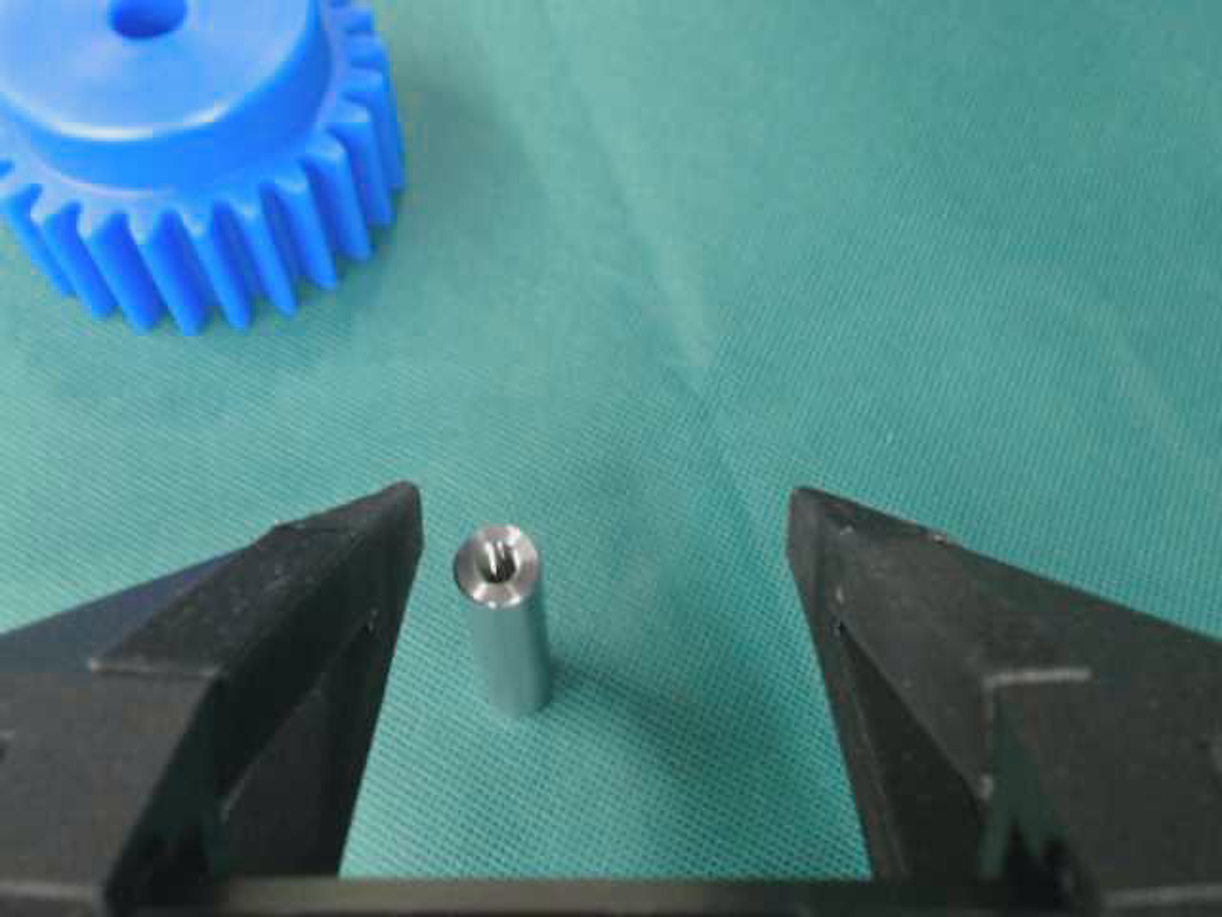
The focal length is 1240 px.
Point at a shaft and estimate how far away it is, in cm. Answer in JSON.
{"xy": [503, 621], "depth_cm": 16.9}
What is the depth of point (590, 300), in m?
0.25
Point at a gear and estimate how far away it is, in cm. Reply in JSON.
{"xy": [189, 142], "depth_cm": 21.3}
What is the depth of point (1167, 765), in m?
0.08
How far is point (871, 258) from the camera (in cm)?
25.2
